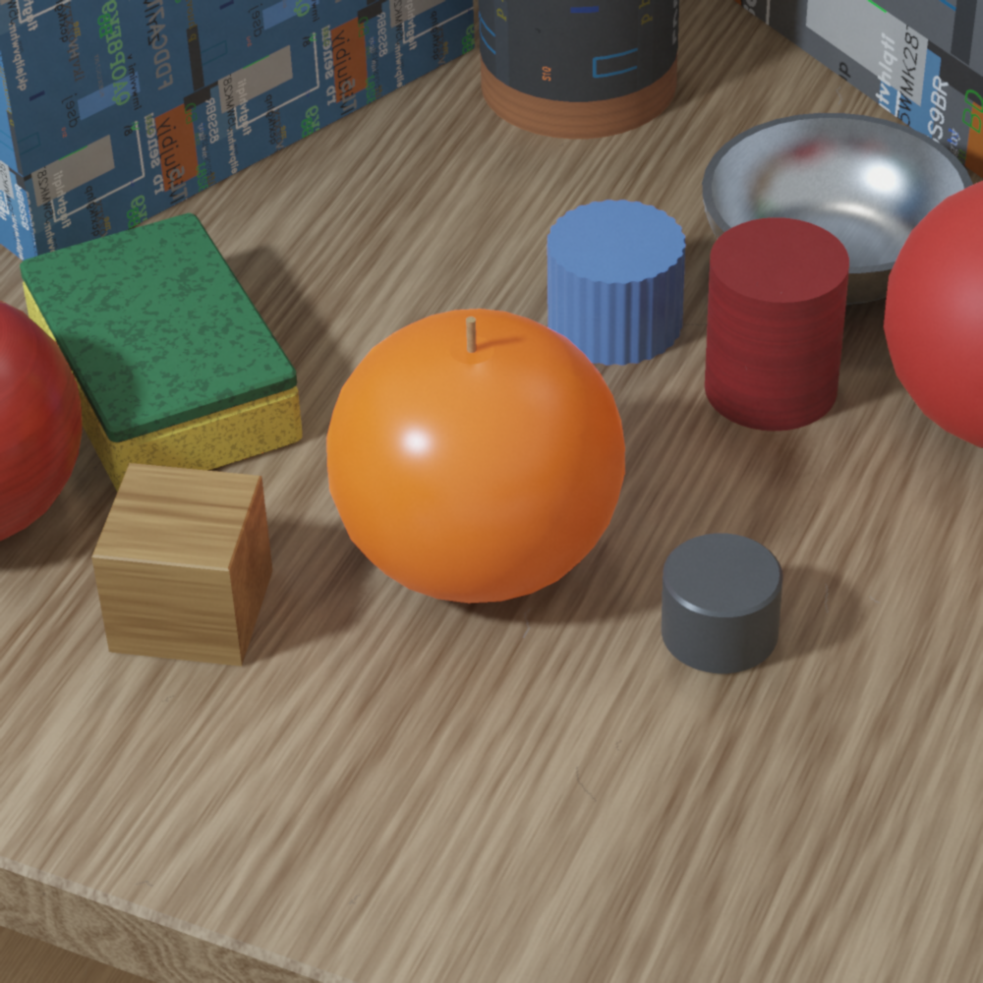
Q1. If I'm looking through this camera, how far away is the cylinder @ (775, 322)? Roughly is fine.
A1. approx. 28 in

Q2. Tell me the distance from the viewpoint to the bowl @ (836, 185). Roughly is fine.
A2. approx. 32 in

Q3. Judging from the image, how far is the sponge @ (164, 349) from the bowl @ (836, 185)? Roughly is fine.
A3. approx. 9 in

Q4. the camera and the sponge @ (164, 349) more than 50 in apart? (Y/N)
A4. N

